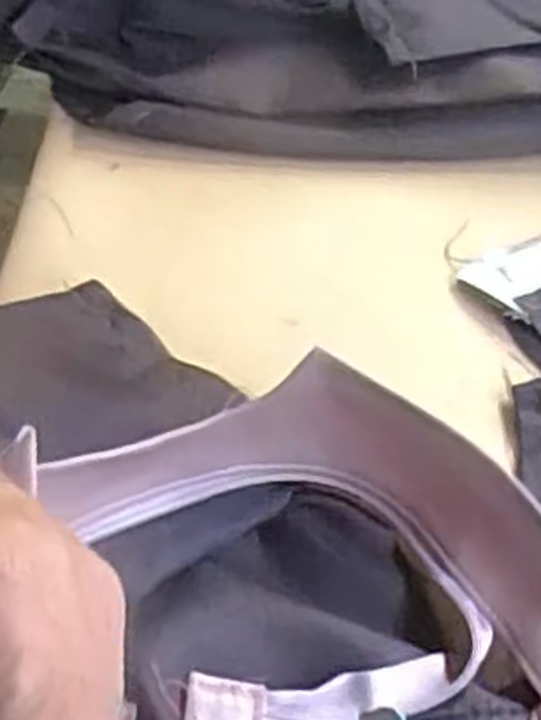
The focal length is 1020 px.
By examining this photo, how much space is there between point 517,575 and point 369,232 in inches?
8.13

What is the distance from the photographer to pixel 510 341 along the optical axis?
0.442m

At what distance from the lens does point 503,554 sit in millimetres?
341

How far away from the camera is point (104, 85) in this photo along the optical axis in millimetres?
539

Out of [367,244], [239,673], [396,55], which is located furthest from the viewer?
[396,55]

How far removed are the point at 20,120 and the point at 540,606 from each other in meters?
1.732

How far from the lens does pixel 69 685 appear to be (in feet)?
0.521

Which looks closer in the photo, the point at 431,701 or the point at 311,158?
the point at 431,701

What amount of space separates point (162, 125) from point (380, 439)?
255 millimetres

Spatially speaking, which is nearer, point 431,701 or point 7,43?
point 431,701

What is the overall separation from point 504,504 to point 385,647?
61 millimetres

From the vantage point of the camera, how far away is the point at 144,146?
0.534m

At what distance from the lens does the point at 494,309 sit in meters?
0.449

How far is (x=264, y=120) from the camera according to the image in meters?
0.532

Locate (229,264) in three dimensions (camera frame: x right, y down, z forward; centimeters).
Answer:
(-2.0, -4.6, 48.7)

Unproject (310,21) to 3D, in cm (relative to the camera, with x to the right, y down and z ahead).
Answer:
(2.2, -18.7, 55.5)

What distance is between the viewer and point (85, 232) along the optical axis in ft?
1.630

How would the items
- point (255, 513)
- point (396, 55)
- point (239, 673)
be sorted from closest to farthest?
point (239, 673) < point (255, 513) < point (396, 55)

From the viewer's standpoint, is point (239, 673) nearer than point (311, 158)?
Yes

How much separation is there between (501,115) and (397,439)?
0.780 feet

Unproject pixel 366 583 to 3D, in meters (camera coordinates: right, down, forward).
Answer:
(0.034, 0.080, 0.365)

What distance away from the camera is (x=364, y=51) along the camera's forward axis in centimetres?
54.5

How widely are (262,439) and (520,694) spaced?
12.0 centimetres
